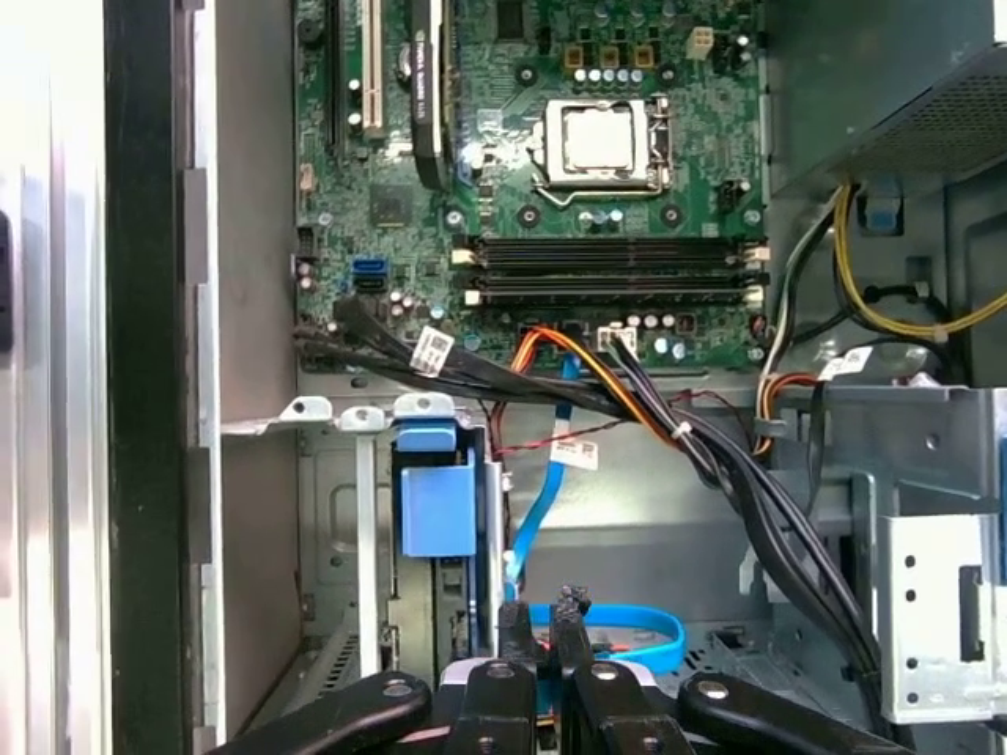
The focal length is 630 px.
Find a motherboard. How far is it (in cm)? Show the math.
Pixel: (520, 164)
Edge pixels: (298, 185), (762, 185)
Apparent span = 762 - 298 = 464 px
Real span ≈ 24.2 cm
Distance = focal length × real span / apparent span = 630 × 24.2 / 464 = 32.9 cm
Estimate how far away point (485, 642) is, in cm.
19.1
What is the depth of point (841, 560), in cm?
33.2
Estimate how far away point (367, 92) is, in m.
0.31
